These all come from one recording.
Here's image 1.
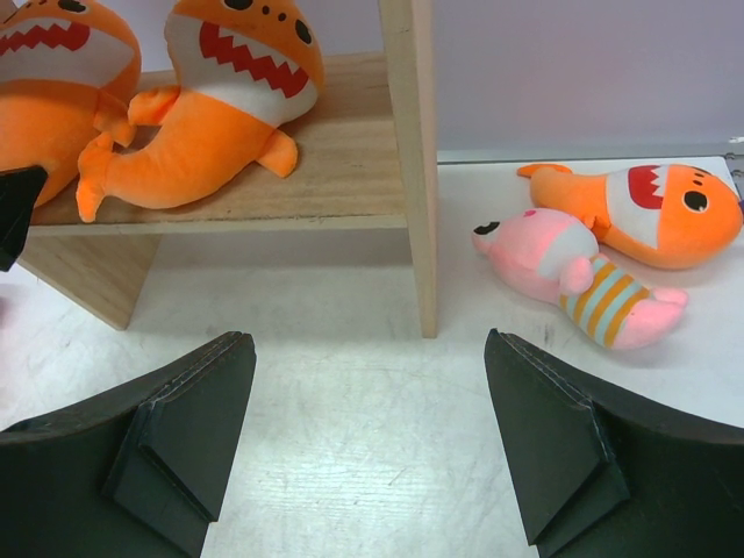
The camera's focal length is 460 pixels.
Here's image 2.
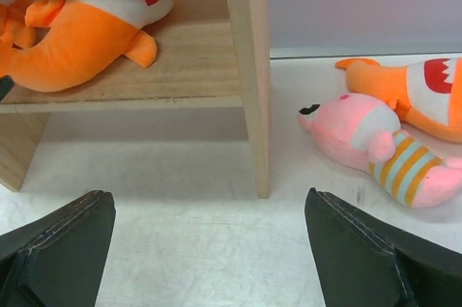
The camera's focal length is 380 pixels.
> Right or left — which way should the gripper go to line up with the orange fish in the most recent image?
Right.
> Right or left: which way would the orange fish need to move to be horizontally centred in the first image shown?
Left.
